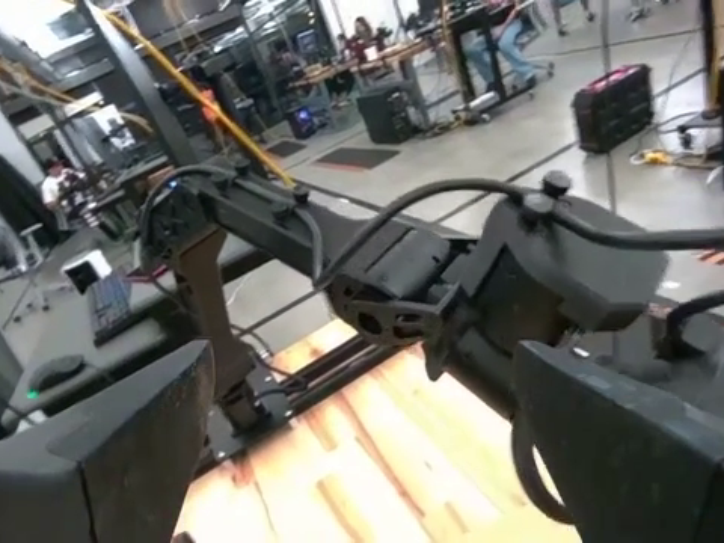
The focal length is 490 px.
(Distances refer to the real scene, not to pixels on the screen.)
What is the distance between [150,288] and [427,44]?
4.35 m

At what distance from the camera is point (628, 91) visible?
10.537 ft

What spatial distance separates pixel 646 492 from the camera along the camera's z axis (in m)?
0.07

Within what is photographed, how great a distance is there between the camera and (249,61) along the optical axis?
4.82 metres

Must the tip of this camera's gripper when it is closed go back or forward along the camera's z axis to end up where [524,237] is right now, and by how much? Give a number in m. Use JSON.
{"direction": "forward", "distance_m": 0.126}

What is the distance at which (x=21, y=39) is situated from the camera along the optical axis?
365.1cm

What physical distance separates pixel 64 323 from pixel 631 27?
5451 mm

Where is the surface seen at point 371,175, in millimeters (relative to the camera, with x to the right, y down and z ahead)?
(83, -912, 4668)

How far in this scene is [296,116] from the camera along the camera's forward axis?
17.463 ft

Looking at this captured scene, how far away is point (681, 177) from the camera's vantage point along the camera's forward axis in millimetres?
2694

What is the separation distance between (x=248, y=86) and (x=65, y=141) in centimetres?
188.7

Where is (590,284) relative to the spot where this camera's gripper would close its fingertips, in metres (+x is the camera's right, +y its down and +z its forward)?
(0.097, -0.013, 0.109)

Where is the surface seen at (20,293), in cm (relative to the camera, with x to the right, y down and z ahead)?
(-290.5, 18.6, 390.1)

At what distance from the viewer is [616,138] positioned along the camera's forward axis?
330.0 cm

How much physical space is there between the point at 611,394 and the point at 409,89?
5296 millimetres

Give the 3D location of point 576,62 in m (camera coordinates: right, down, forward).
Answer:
(2.156, -2.107, 5.052)

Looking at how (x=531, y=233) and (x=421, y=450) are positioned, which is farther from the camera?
(x=421, y=450)

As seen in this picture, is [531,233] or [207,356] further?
[531,233]

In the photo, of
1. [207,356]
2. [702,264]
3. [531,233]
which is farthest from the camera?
[702,264]

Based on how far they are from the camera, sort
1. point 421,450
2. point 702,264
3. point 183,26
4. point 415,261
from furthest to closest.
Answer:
1. point 183,26
2. point 702,264
3. point 421,450
4. point 415,261

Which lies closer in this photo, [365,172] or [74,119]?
[74,119]

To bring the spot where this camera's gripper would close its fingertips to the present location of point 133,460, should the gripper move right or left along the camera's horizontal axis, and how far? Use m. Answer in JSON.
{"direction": "left", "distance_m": 0.036}

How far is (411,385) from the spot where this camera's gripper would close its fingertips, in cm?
60.3

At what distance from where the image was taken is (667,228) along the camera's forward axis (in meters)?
2.34

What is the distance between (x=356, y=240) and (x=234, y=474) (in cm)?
48.7

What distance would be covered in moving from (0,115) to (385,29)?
370.5 centimetres

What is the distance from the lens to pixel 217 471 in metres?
0.67
